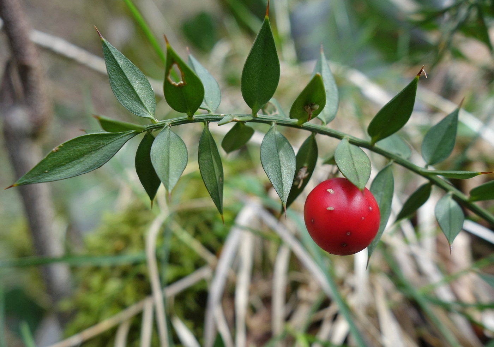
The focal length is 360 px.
Would the round red fruit go between two walls 0.9 inches apart?
(A) No
(B) Yes
-> B
longest dimension the green leaf at pixel [76, 156]
(A) 1.7 inches
(B) 0.8 inches
-> B
How far back from the lens is the green leaf at pixel [76, 156]?
(A) 0.7 inches
(B) 1.2 inches
(C) 2.1 inches
(D) 3.7 inches
-> C
